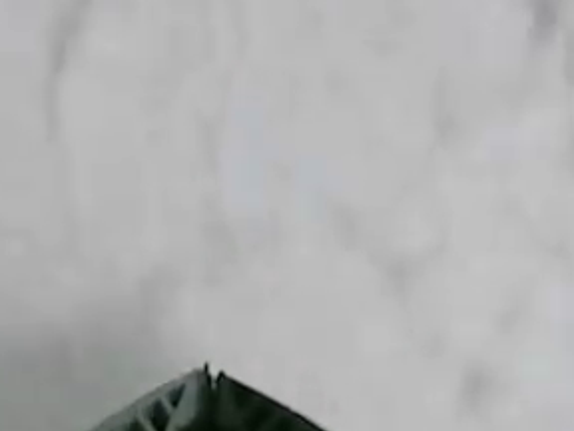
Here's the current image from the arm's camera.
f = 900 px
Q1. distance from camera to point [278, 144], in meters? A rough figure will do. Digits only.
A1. 0.15

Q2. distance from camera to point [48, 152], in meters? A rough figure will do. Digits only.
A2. 0.15

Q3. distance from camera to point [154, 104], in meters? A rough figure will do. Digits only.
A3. 0.15

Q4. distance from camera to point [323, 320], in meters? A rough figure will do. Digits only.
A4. 0.14

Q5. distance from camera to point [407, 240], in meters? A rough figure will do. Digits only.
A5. 0.14

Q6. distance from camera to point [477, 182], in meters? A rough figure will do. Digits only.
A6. 0.15

